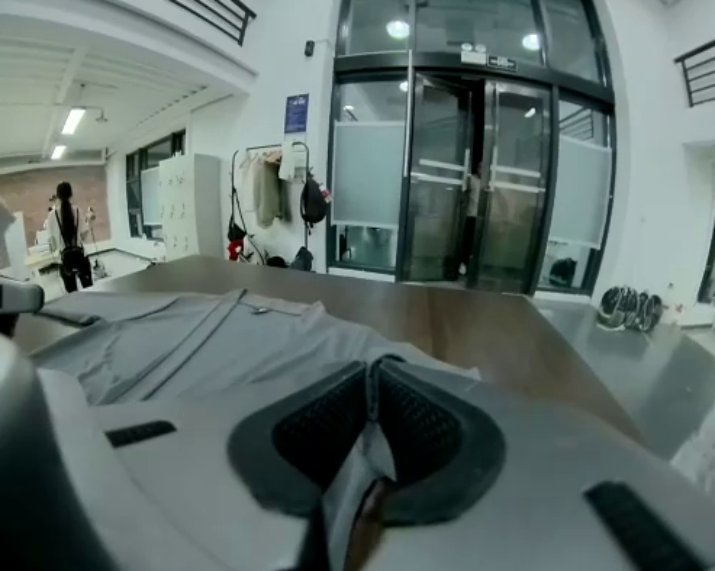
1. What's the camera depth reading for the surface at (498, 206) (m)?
around 2.01m
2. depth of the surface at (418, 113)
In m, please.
around 1.89m
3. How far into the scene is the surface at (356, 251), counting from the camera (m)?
around 2.80m
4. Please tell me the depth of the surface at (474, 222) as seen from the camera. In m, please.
around 2.16m
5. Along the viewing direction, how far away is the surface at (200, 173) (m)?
around 2.24m
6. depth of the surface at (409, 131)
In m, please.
around 1.95m
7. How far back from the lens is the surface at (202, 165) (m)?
around 2.22m
